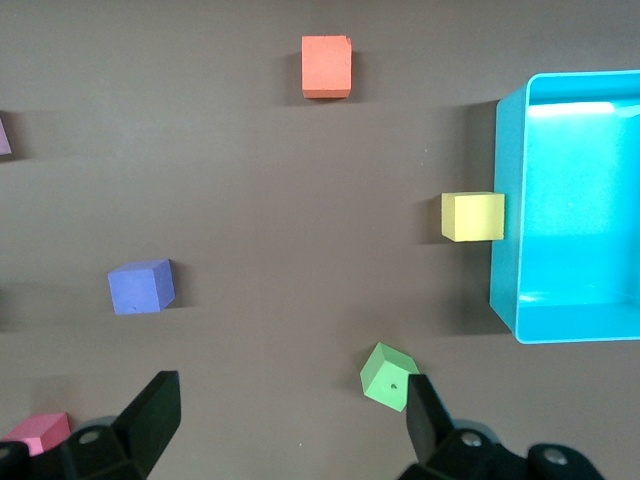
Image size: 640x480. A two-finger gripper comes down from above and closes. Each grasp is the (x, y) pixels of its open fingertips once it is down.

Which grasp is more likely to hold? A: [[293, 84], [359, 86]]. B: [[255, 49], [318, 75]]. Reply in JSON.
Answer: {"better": "A", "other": "finger_hits_object"}

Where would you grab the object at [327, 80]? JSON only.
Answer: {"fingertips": [[294, 70], [357, 69]]}

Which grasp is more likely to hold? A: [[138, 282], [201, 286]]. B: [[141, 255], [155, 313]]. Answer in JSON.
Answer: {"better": "B", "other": "finger_hits_object"}

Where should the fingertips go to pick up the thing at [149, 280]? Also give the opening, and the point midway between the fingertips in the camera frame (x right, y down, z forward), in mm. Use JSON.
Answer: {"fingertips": [[136, 255], [149, 314]], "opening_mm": 89, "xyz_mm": [-254, 62, 546]}

